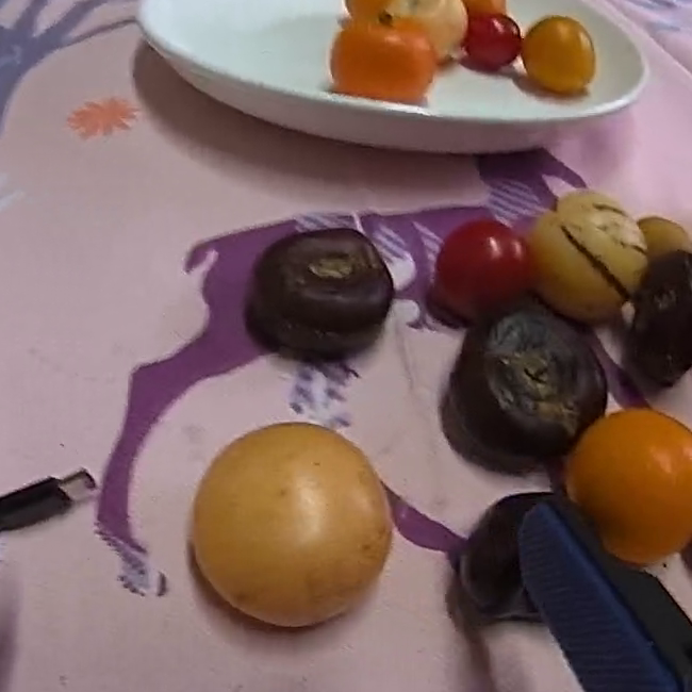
Q1. If the orange at (x=639, y=471) and the yellow fruit at (x=291, y=509) traded places, would the orange at (x=639, y=471) then be on the right or left of the yellow fruit at (x=291, y=509) in the photo?
A1. left

Q2. To get the orange at (x=639, y=471) sliding toward the dark round fruit at (x=319, y=298), which side of it do I hit, right or left, camera view?
A2. right

Q3. Using a heat-style depth colormap where near is light and far is dark, would the orange at (x=639, y=471) or the dark round fruit at (x=319, y=298) be the darker patch? Answer the dark round fruit at (x=319, y=298) or the orange at (x=639, y=471).
A3. the dark round fruit

